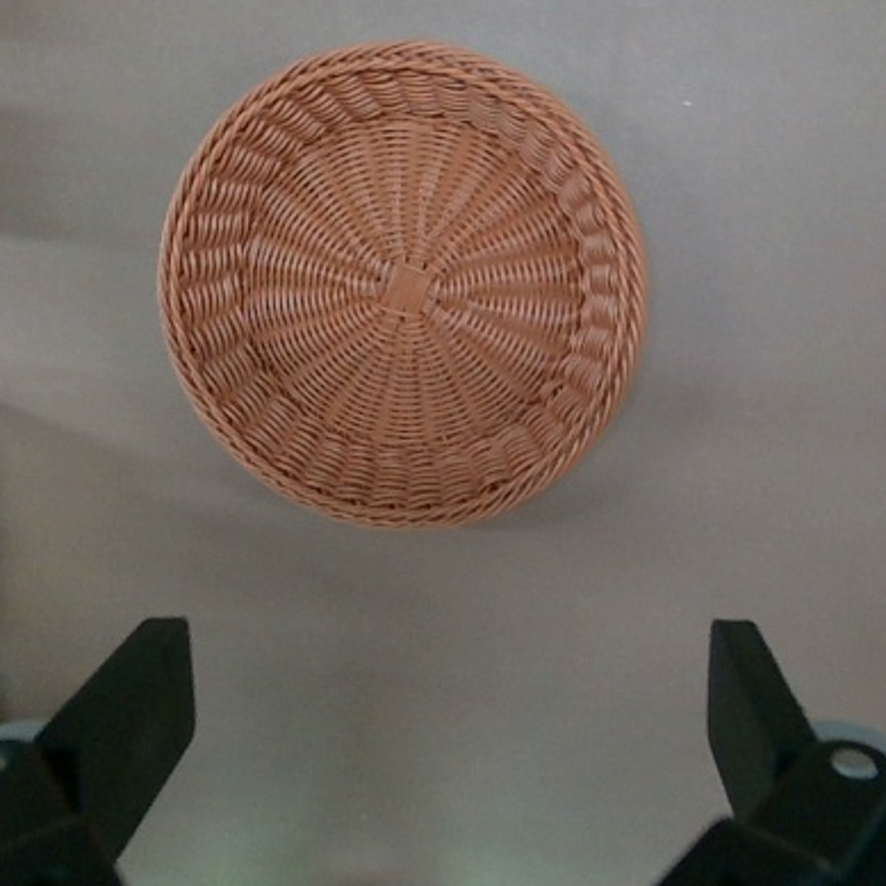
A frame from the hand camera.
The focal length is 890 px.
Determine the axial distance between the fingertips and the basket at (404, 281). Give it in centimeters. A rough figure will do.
42 cm
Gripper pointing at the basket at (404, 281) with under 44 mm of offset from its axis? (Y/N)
N
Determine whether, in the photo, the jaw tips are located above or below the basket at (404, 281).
below
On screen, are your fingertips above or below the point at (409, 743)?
above
